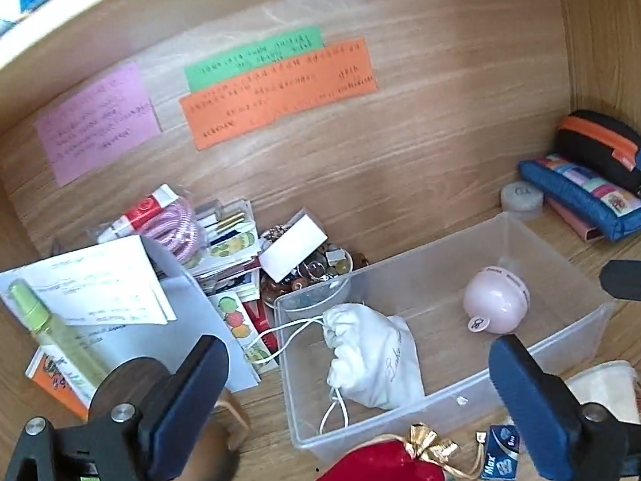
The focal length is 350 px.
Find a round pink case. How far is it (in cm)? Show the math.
Pixel: (494, 299)
Opposite edges: (491, 334), (501, 266)
Size in the image = sqrt((501 - 491)**2 + (334 - 266)**2) = 69 px
True size ~ 6.0 cm
Distance = focal length * true size / size in the image = 350 * 6.0 / 69 = 30.4 cm
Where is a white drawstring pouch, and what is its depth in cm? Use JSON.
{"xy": [377, 360], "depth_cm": 26.7}
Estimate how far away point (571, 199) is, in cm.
38.5
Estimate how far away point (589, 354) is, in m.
0.259
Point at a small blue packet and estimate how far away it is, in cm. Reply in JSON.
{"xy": [500, 460], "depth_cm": 21.3}
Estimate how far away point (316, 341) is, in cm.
36.3
